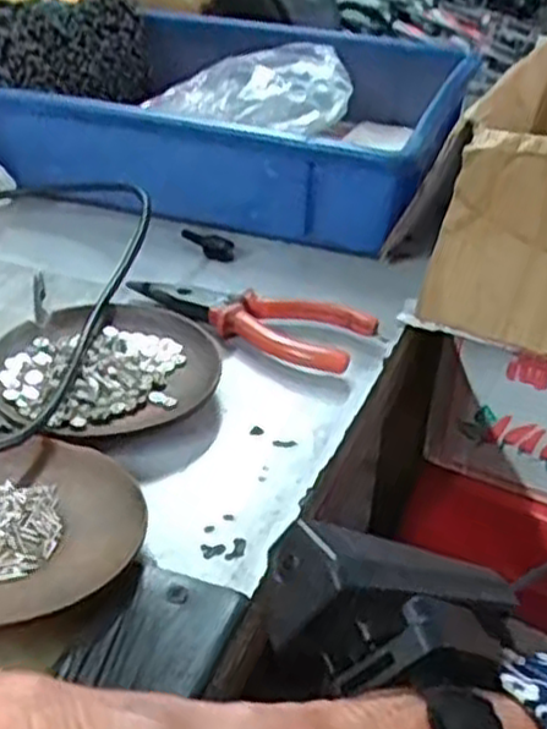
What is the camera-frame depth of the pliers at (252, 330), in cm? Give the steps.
Edge pixels: (126, 284), (376, 333)
Real size across the view ≈ 14.4 cm
Size in pixels = √((376 − 126)² + (333 − 284)²) = 255 px
Focal length ≈ 870 px
Distance = focal length × real size / size in pixels = 870 × 14.4 / 255 = 49.1 cm
